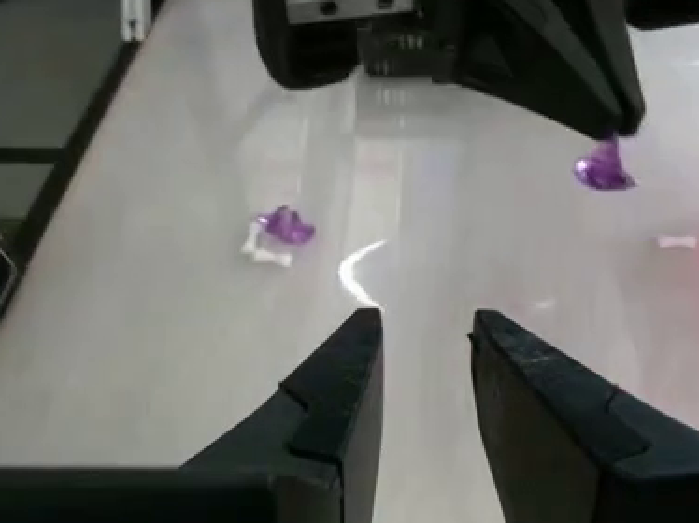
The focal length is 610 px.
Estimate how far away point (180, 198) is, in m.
0.43
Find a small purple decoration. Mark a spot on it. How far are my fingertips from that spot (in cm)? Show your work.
Where the fingertips would meet: pixel (443, 345), depth ≈ 10.9 cm
Small purple decoration: pixel (281, 223), depth ≈ 41.3 cm
Forward = object depth - fingertip depth = 41.3 - 10.9 = 30.4 cm
Right of the fingertips ≈ -8.0 cm
Down from the fingertips ≈ -3.1 cm
Straight-line distance = √(forward² + right² + down²) = √(30.4² + (-8.0)² + (-3.1)²) = 31.6 cm
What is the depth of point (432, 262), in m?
0.39
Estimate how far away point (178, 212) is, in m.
0.42
